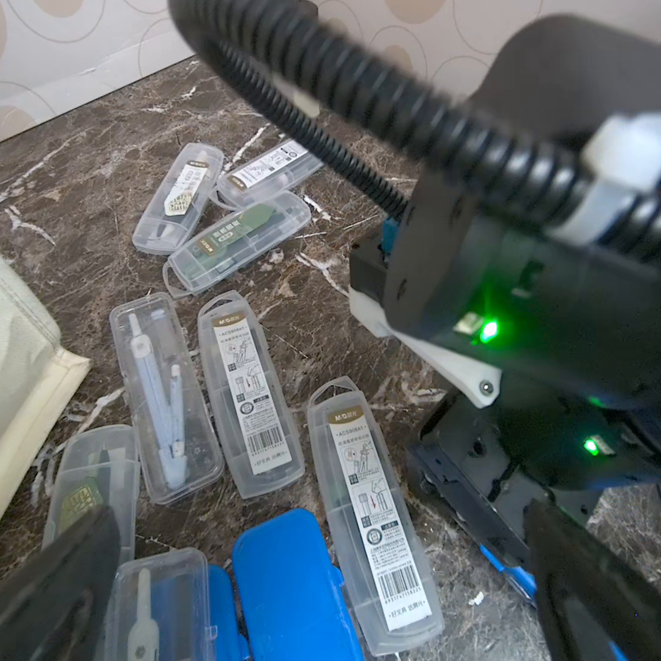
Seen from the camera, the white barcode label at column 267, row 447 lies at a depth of 249 mm.
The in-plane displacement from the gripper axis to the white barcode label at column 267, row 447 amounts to 33 mm to the left and 101 mm down.
